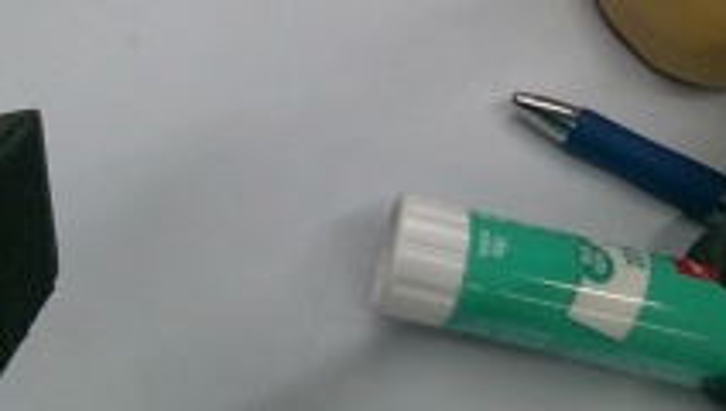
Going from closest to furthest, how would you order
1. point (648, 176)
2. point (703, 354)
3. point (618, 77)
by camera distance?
point (703, 354) < point (648, 176) < point (618, 77)

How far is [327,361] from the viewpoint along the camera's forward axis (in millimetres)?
156

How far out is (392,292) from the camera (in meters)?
0.148

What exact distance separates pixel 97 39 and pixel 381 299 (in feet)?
0.314

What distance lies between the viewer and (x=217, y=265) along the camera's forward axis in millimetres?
161

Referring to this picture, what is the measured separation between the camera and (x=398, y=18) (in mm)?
197

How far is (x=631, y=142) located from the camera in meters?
0.180

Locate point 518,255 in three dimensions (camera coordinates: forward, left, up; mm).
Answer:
(146, -30, -9)

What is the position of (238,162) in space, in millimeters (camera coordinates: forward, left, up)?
(172, 29, 10)

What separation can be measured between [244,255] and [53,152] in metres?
0.050

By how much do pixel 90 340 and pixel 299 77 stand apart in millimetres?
79

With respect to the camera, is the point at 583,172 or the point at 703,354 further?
the point at 583,172

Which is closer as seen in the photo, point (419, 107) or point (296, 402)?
point (296, 402)

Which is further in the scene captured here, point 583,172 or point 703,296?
point 583,172

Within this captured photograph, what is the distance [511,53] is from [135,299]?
0.115 m

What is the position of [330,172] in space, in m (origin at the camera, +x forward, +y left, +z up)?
(0.174, 0.008, 0.008)

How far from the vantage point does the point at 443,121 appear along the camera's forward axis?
0.186 metres

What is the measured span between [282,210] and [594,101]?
0.290 ft

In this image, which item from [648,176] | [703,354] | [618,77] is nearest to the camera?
[703,354]

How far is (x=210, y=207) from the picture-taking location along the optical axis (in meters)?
0.166

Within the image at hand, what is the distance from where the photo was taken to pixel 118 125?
170 mm

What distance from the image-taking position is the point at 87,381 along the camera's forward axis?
0.482 feet

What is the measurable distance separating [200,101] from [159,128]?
1.2cm
